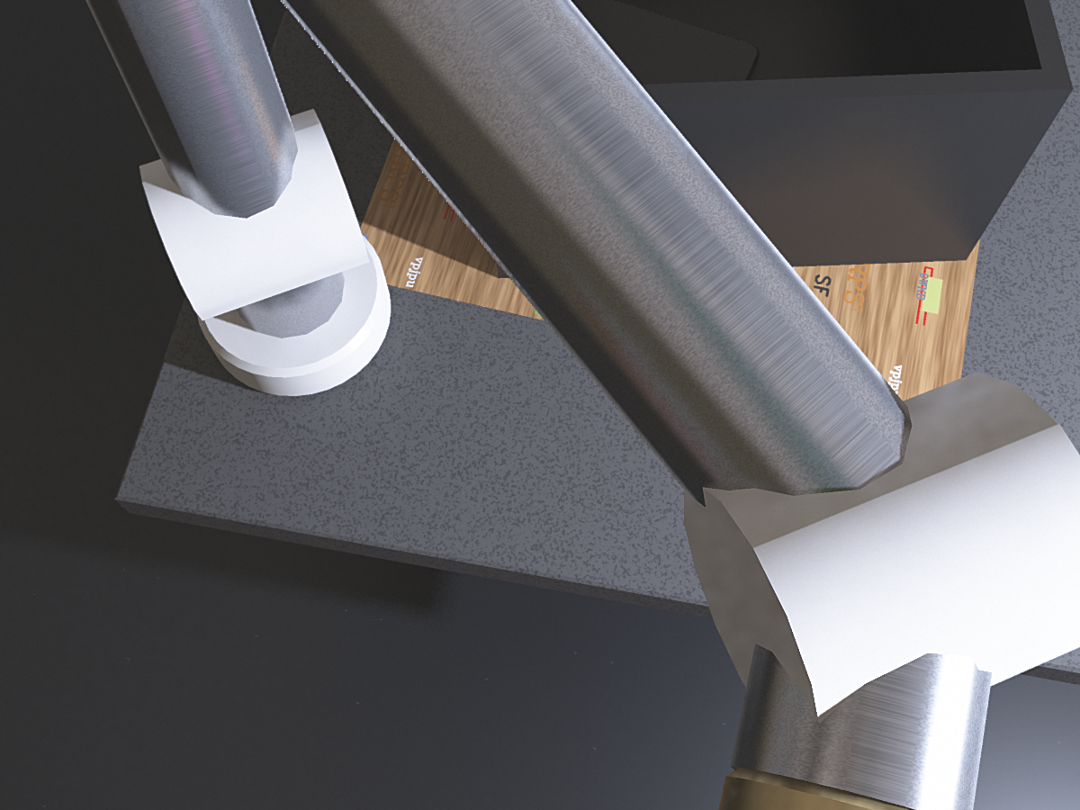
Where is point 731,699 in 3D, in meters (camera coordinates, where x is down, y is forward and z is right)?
(0.311, 1.239, 0.201)

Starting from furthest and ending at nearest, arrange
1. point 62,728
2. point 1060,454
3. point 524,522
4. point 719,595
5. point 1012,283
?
point 62,728 > point 1012,283 > point 524,522 > point 719,595 > point 1060,454

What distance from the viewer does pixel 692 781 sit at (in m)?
1.21

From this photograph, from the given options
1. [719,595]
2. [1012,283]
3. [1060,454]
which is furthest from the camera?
[1012,283]

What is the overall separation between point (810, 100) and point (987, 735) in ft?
2.83

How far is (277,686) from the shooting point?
4.104 ft

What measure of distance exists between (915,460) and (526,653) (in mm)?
975

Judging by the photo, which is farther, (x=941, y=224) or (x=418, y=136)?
(x=941, y=224)

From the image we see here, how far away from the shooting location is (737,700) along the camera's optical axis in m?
1.24

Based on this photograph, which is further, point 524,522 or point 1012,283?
point 1012,283

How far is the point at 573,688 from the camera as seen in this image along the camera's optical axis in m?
1.25

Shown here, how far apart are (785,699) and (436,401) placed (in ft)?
1.39

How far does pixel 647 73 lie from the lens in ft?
2.63

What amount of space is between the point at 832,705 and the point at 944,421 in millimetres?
87

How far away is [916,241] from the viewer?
0.73 meters

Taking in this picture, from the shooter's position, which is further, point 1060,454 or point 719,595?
point 719,595

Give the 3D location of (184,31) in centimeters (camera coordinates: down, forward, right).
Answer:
(-16.2, 50.9, -15.4)

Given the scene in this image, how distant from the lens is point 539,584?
69.4cm

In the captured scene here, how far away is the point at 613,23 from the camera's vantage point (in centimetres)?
81.9

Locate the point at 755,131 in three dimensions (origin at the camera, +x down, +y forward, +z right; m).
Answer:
(-0.144, 0.620, 0.114)

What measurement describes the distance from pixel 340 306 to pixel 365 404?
6.2 cm

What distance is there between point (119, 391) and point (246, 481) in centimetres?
76.5

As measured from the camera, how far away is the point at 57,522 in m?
1.33
